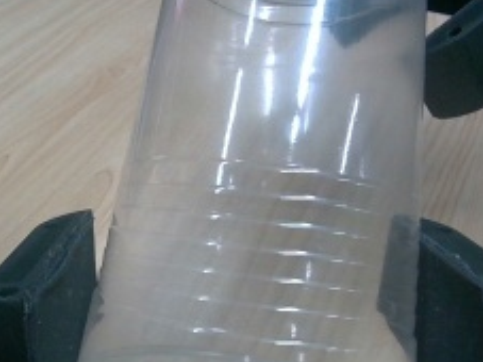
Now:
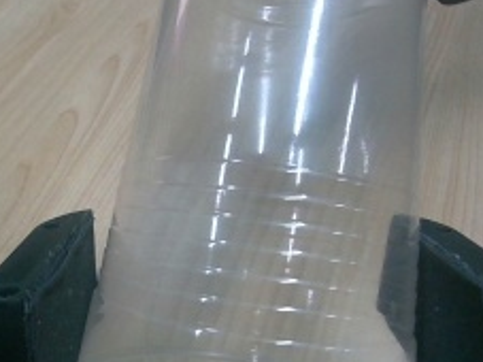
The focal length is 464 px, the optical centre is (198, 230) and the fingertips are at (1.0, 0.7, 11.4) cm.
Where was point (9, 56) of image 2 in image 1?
[54, 112]
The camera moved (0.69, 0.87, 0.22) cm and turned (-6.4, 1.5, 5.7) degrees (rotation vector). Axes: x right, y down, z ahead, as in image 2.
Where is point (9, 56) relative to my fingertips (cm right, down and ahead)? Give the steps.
In image 1: (54, 112)
Lens distortion: small, but the point shifts too little to triangulate reliably
Estimated depth ≈ 29.1 cm
Right of the camera = (x - centre x) × depth / focal length = (9 - 198) × 29.1 / 464 = -11.9 cm
Down from the camera = (y - centre y) × depth / focal length = (56 - 230) × 29.1 / 464 = -10.9 cm
From the fingertips = (right, down, depth) - fingertips = (-11.9, -10.9, 29.1) - (1.0, 0.7, 11.4) = (-12.9, -11.6, 17.7) cm
Would closing now pinch that exact spot? no
